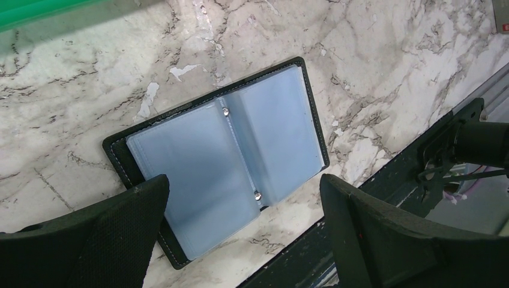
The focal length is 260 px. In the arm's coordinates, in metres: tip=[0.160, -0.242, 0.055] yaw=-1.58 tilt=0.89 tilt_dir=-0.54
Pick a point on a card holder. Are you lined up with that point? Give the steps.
Card holder: at (234, 145)
Going straight down, the gripper lands at: (217, 167)
Error right in the image: about 0.015 m
Error up in the image: about 0.014 m
Image right, in the arm's axes = (cos(yaw), sin(yaw)) = (cos(-1.58), sin(-1.58)) = (-0.009, -1.000)
Image up, in the arm's axes = (-sin(yaw), cos(yaw)) = (1.000, -0.009)
Move = error right * image right + error up * image up = 0.015 * (-0.009, -1.000) + 0.014 * (1.000, -0.009) = (0.014, -0.015) m
Target = tip + move = (0.160, -0.242) + (0.014, -0.015) = (0.174, -0.257) m
Length of the move = sqrt(0.014^2 + (-0.015)^2) = 0.021 m
Lined up (within 0.02 m)? 0.021 >= 0.02, so no
